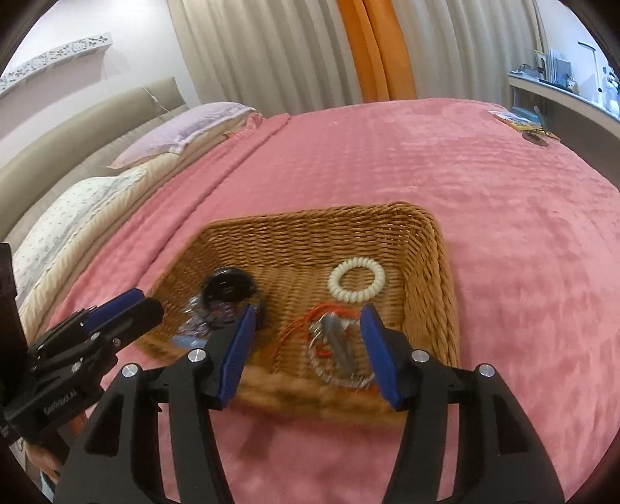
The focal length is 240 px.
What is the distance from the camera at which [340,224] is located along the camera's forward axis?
0.238 metres

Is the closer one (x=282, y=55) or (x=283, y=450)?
(x=283, y=450)

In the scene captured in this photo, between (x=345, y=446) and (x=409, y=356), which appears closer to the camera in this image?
(x=409, y=356)

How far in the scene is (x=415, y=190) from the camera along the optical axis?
1.078 ft

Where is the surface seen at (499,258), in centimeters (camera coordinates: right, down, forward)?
(20.5, 0.7, 19.7)

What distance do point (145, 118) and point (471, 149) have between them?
5.252 ft

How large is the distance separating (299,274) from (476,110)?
985 millimetres

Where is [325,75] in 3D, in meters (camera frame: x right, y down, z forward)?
(0.120, -1.306, 1.408)

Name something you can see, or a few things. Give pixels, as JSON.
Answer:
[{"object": "springy coil ring", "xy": [357, 279]}]

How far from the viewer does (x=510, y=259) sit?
19.1 centimetres

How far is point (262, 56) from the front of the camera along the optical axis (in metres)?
1.366

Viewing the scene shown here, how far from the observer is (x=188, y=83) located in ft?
4.986

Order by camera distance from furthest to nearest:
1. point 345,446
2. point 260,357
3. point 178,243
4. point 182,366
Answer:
1. point 178,243
2. point 260,357
3. point 345,446
4. point 182,366

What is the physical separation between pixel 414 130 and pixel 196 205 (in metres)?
0.603

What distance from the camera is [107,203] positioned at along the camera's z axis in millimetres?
469

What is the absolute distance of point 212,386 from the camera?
0.066 meters

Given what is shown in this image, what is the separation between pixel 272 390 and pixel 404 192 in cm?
31.6

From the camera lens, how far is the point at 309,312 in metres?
0.200
